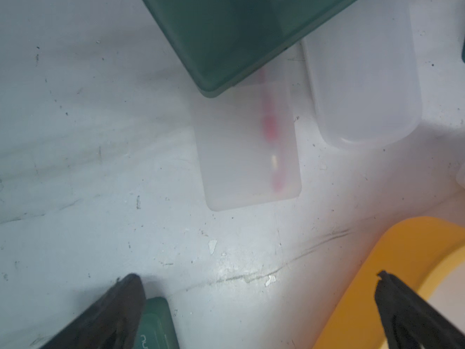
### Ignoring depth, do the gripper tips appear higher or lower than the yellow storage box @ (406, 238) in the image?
Lower

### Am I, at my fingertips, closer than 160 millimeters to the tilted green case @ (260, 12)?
Yes

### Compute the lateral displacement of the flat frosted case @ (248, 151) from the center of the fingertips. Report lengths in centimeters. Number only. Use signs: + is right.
-1.2

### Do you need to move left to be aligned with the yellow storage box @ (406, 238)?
No

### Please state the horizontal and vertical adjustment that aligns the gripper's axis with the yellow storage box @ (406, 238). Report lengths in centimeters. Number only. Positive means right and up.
[9.6, -3.2]

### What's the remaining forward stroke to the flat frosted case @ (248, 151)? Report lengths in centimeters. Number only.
10.1

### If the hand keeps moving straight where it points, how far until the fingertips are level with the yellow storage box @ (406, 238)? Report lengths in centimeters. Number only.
5.6

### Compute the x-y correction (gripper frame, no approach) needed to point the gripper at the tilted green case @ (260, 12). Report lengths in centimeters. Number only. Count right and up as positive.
[-0.2, 9.4]

